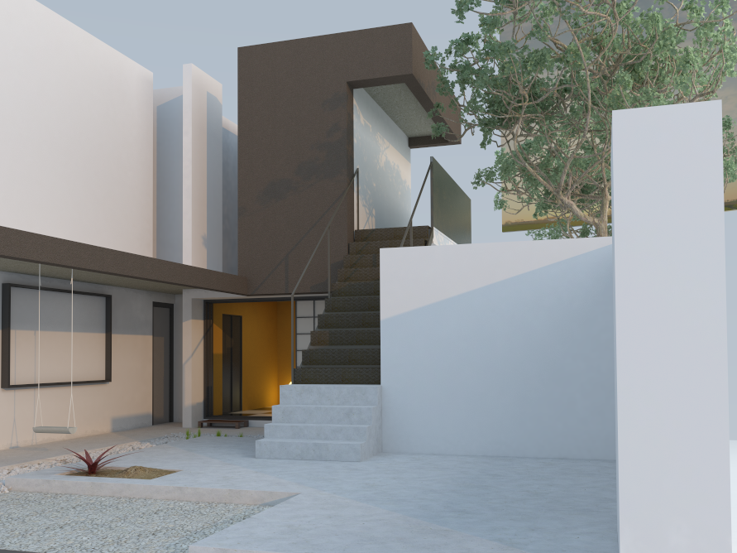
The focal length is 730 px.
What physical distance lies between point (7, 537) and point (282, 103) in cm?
773

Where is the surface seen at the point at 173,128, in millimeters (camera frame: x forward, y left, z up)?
(12973, 3386, 2550)

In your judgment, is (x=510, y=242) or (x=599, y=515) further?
(x=510, y=242)

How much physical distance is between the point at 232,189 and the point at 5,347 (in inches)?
260

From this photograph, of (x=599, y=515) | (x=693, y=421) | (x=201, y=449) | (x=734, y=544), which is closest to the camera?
(x=693, y=421)

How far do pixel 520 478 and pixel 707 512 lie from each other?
293 cm

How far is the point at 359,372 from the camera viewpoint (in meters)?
8.26

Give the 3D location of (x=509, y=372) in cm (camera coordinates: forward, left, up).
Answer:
(755, -148, -101)

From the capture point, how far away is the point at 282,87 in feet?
36.5

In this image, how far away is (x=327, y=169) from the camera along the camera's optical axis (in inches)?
424

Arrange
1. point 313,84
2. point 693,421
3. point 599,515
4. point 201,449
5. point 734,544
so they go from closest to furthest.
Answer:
point 693,421 < point 599,515 < point 734,544 < point 201,449 < point 313,84

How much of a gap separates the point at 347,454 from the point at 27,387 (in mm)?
4666

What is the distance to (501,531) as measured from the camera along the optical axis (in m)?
4.30

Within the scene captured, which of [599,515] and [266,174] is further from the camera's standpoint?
[266,174]

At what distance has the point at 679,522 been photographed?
3.29 metres

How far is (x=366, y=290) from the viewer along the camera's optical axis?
9.63 meters

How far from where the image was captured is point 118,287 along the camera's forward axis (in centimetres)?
1120

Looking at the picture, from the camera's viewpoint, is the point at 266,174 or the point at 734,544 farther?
the point at 266,174

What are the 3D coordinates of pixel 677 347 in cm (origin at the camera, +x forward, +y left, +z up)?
(338, -144, -33)

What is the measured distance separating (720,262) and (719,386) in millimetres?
569

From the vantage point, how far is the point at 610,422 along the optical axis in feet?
23.6

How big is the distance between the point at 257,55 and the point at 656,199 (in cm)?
888

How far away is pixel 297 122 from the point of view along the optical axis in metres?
11.0
